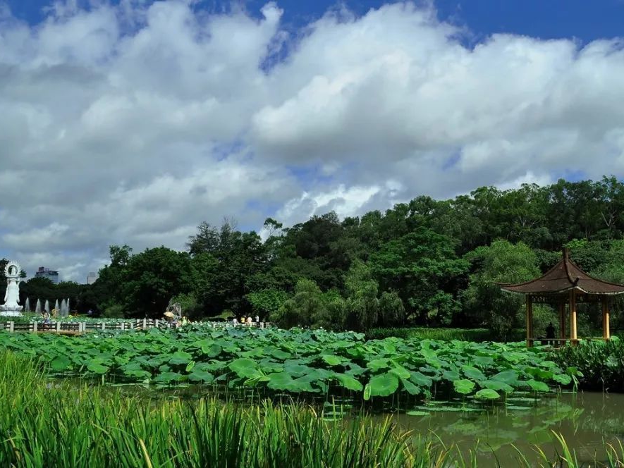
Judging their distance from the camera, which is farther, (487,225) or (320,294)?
(487,225)

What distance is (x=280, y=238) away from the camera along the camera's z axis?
208 feet

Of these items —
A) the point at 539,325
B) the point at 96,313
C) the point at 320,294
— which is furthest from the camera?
the point at 96,313

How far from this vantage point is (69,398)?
4123 millimetres

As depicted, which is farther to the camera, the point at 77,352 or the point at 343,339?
the point at 343,339

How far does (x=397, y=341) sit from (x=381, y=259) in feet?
66.2

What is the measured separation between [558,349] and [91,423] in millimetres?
12205

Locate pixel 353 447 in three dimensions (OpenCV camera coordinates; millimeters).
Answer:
(201, 1032, 2835)

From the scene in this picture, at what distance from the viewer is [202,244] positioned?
79508mm

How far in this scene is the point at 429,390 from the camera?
8.66 meters

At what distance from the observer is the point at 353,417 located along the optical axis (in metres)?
3.11

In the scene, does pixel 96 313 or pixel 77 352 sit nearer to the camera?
pixel 77 352

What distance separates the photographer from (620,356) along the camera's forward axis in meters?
11.1

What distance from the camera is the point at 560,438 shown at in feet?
8.13

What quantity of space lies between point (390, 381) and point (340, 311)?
28.5 meters

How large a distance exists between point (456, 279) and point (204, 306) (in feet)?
83.7

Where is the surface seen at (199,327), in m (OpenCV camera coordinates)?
(-4.60, 3.82, 24.19)

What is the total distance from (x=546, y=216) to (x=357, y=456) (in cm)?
5096

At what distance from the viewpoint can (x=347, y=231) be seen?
2294 inches

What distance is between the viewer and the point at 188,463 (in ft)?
8.65

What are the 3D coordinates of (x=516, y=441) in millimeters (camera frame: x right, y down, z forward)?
(2254, 2290, 6435)

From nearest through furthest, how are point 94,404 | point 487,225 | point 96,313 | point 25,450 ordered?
point 25,450 < point 94,404 < point 487,225 < point 96,313

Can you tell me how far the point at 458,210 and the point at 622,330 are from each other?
26.7 metres
